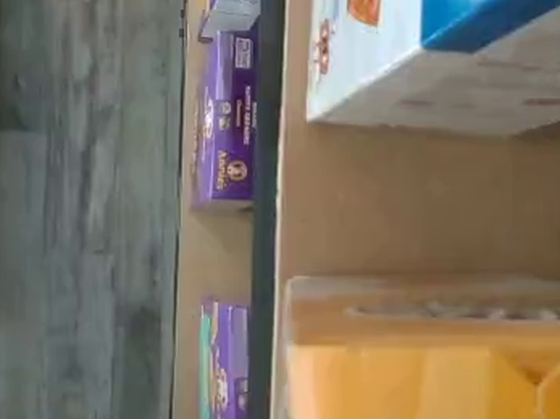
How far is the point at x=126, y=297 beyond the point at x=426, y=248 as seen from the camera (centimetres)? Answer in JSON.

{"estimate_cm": 70.5}

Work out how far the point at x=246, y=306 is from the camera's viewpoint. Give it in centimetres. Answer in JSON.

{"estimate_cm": 79.4}

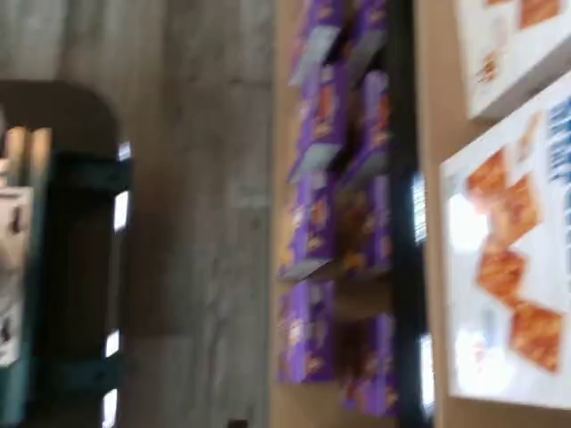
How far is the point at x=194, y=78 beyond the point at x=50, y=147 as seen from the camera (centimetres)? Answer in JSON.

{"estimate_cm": 48.6}

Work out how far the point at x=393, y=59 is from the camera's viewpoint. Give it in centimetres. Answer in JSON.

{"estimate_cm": 41.2}

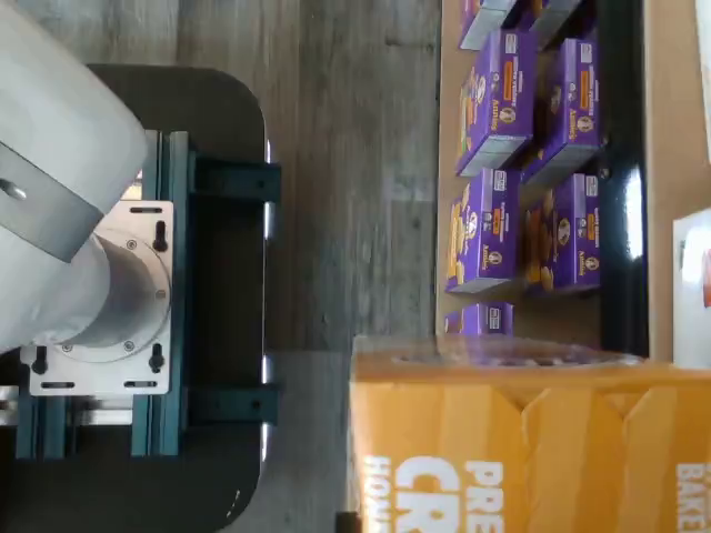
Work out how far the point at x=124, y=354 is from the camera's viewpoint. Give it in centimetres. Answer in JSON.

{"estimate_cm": 63.8}

